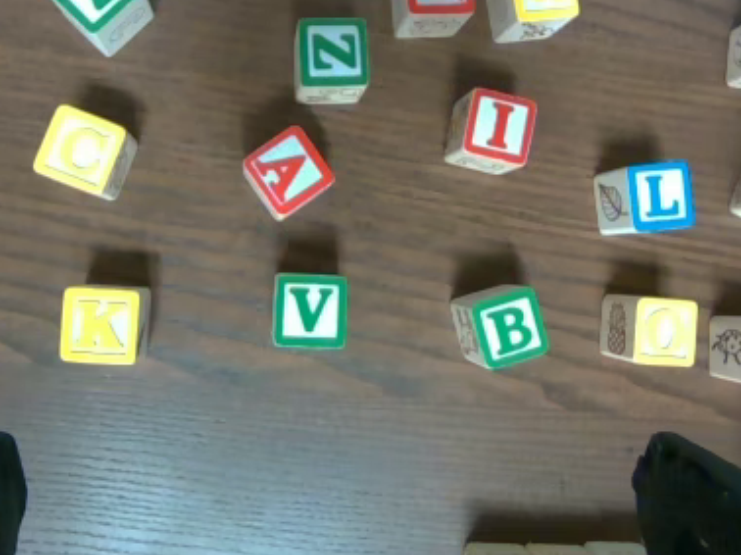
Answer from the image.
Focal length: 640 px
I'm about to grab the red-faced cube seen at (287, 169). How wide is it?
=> My estimate is 31 mm.
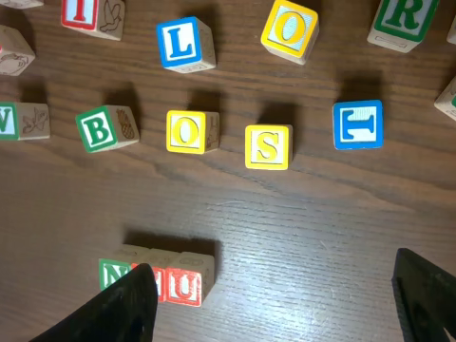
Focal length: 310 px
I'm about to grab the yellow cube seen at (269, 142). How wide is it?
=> My estimate is 32 mm.
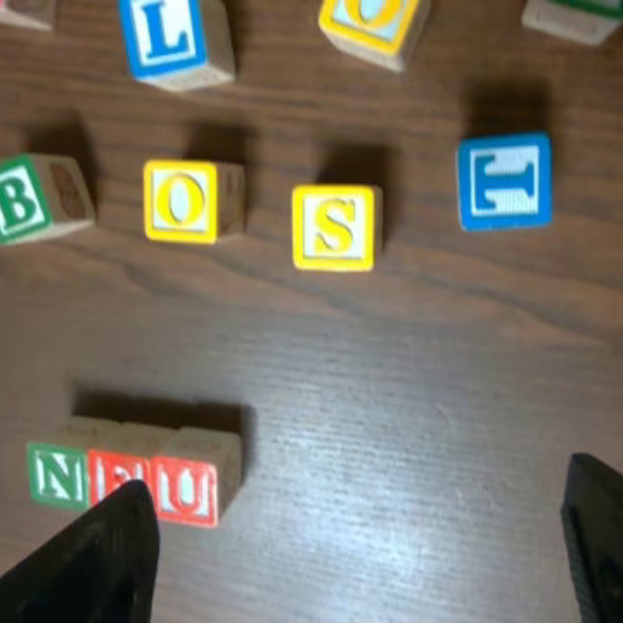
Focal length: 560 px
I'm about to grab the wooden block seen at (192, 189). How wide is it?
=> My estimate is 37 mm.
